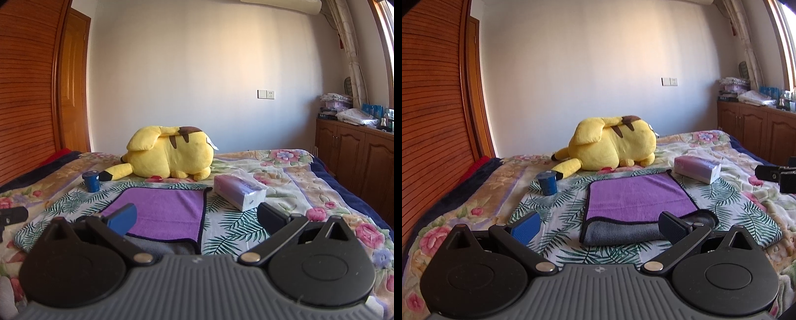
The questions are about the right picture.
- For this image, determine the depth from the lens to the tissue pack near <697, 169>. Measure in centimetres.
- 52.3 centimetres.
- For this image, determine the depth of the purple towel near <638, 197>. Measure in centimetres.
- 48.6 centimetres.
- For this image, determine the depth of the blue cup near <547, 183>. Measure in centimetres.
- 53.9 centimetres.
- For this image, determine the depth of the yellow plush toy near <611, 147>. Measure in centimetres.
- 73.2 centimetres.
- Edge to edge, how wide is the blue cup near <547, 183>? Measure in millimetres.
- 58 millimetres.
